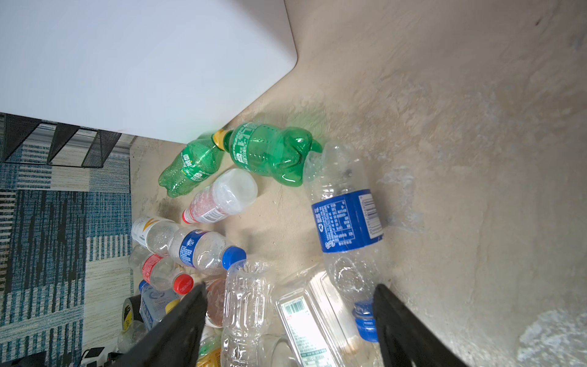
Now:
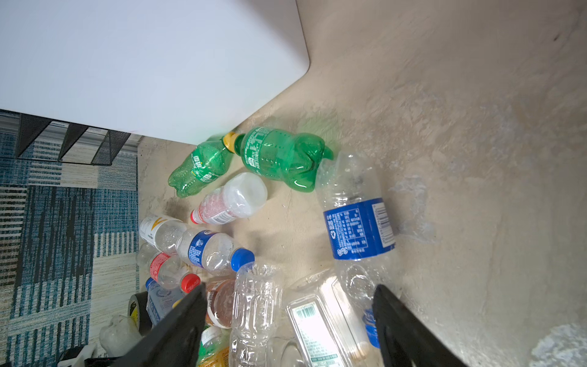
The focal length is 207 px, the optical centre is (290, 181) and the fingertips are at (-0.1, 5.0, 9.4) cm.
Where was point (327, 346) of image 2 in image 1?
[316, 341]
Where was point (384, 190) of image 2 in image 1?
[372, 182]
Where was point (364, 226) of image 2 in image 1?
[351, 217]
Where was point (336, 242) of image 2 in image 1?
[323, 235]
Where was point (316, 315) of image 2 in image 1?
[304, 310]
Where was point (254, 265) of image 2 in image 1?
[246, 263]
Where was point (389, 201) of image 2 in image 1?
[377, 193]
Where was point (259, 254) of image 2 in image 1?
[250, 252]
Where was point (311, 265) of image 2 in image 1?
[303, 260]
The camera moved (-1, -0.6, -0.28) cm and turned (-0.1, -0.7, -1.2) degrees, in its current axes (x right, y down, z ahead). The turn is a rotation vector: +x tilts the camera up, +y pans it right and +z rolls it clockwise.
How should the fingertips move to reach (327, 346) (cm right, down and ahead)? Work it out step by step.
In image 1: (316, 341)
Lens distortion: small
Corrected for the turn = (316, 341) rotated by (0.1, 0.7, 1.2) degrees = (315, 341)
Disparity in x = 315 - 327 = -12 px
Pixels from centre = 315 - 290 = 25 px
Depth = (focal length × move right - pixels from centre × move ahead) / disparity = (207 × (-1) - 25 × (-0.28)) / (-12) = (-207 - (-7)) / (-12) = -200 / (-12) = 16.7 cm
Right of the camera ≈ 3.0 cm
Down from the camera ≈ 12.5 cm
From the fingertips = (right, down, depth) - fingertips = (3.0, 12.5, 16.7) - (-0.1, 5.0, 9.4) = (3.1, 7.5, 7.3) cm
Between the fingers? no
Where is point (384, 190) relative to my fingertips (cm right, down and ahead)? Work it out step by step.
In image 1: (372, 182)
Lens distortion: small
Corrected for the turn = (372, 182) rotated by (0.1, 0.7, 1.2) degrees = (375, 183)
Disparity in x = 375 - 384 = -9 px, too small to triangulate
Depth ≈ 21.1 cm
Right of the camera = (x - centre x) × depth / focal length = (384 - 290) × 21.1 / 207 = 9.6 cm
Down from the camera = (y - centre y) × depth / focal length = (190 - 181) × 21.1 / 207 = 0.9 cm
From the fingertips = (right, down, depth) - fingertips = (9.6, 0.9, 21.1) - (-0.1, 5.0, 9.4) = (9.7, -4.1, 11.7) cm
Between the fingers? no
